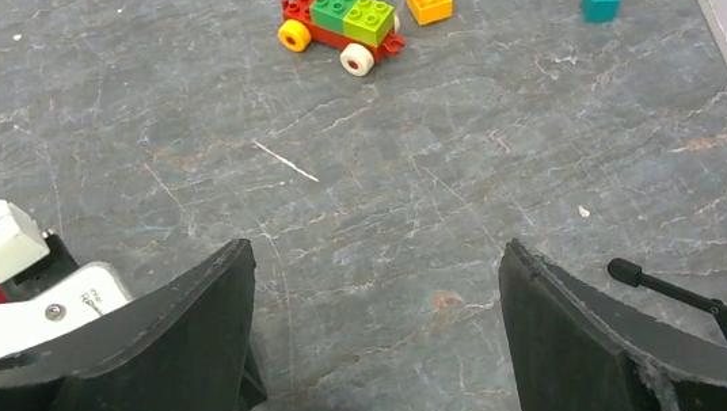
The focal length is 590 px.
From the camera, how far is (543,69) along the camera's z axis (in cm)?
49.2

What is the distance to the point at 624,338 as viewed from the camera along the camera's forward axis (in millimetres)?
84

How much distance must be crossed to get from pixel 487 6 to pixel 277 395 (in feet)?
1.254

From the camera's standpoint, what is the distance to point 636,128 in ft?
1.499

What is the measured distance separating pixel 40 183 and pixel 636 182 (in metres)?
0.466

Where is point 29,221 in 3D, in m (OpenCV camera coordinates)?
(-0.105, 0.005, 0.187)

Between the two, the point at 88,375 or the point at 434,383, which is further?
the point at 434,383

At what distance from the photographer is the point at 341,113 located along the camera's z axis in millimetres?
485

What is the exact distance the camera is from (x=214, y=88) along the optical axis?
1.669ft

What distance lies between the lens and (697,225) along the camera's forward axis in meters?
0.413

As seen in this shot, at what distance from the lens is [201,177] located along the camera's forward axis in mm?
466

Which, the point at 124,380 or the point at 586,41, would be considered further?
the point at 586,41

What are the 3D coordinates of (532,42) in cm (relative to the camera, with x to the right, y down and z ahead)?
(15.0, -14.4, 50.9)

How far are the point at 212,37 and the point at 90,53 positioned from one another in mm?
114

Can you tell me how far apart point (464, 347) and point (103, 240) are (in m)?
0.275

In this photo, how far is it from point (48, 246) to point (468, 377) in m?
0.268

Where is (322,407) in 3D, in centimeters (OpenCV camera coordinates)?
(-2.6, 12.7, 37.4)

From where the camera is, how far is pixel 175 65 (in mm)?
525

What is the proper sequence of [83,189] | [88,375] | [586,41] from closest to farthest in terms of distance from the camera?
1. [88,375]
2. [83,189]
3. [586,41]

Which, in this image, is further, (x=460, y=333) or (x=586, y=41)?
(x=586, y=41)

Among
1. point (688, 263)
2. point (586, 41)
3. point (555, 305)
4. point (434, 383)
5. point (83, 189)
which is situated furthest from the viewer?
point (586, 41)

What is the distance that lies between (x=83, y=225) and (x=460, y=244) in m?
0.285

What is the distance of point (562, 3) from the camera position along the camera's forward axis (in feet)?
1.736
